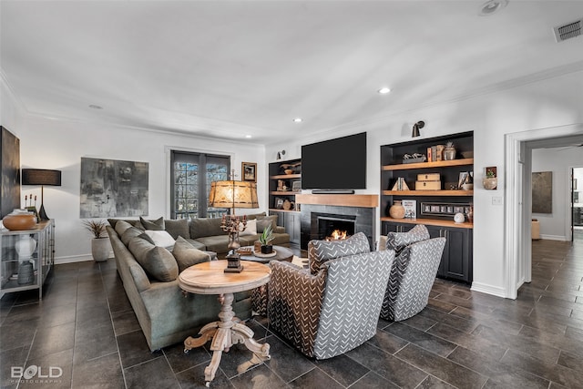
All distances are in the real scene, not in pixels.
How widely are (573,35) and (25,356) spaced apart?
5232mm

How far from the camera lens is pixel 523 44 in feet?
8.12

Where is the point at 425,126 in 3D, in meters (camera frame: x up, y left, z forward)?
(1.06, -2.08, 4.21)

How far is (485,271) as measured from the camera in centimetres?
358

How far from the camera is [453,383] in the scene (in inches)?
74.3

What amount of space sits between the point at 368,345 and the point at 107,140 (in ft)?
18.9

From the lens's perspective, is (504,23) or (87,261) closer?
(504,23)

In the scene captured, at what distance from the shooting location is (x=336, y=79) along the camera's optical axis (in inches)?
127

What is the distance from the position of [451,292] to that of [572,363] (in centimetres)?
146

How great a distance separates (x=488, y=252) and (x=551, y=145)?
170cm

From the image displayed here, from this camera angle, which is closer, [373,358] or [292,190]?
[373,358]

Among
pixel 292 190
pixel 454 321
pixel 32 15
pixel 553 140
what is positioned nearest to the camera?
pixel 32 15

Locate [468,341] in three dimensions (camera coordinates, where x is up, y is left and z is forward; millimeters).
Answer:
(-1303, -1574, 2412)

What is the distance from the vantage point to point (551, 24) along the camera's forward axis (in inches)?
86.4

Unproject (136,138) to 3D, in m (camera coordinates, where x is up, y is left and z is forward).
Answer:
(1.16, 3.24, 5.66)

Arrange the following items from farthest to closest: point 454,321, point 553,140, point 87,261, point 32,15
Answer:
point 87,261
point 553,140
point 454,321
point 32,15

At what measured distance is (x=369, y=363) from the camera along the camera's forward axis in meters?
2.09

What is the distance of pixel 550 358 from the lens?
217 centimetres

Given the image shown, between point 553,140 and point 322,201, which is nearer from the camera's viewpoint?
point 553,140

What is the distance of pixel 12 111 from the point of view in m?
3.85

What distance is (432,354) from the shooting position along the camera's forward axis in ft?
7.25

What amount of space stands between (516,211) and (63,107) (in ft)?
21.9

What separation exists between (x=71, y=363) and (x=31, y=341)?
2.22 ft
